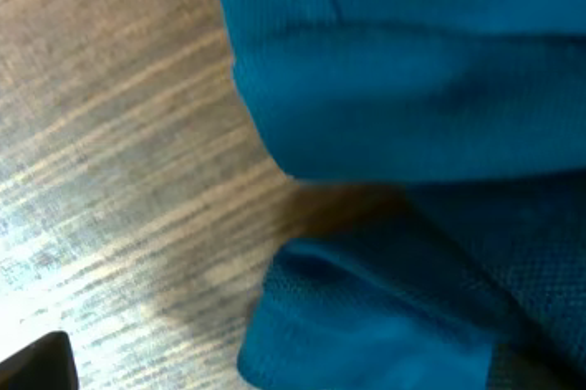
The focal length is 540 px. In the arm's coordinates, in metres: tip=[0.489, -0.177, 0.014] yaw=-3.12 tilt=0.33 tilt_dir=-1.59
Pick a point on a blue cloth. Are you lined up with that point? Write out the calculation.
Blue cloth: pixel (528, 35)
Where the gripper would land: (293, 336)
Offset right in the picture ≈ 0.045 m
Offset up in the picture ≈ 0.058 m
Picture right, in the arm's axes = (cos(yaw), sin(yaw)) = (cos(-3.12), sin(-3.12)) = (-1.000, -0.022)
Picture up, in the arm's axes = (-sin(yaw), cos(yaw)) = (0.022, -1.000)
Move = offset right × picture right + offset up × picture up = 0.045 × (-1.000, -0.022) + 0.058 × (0.022, -1.000) = (-0.044, -0.059) m
Goal = tip + move = (0.489, -0.177) + (-0.044, -0.059) = (0.445, -0.236) m
Length of the move = √((-0.044)² + (-0.059)²) = 0.074 m
Lined up (within 0.02 m)? 0.074 ≥ 0.02, so no
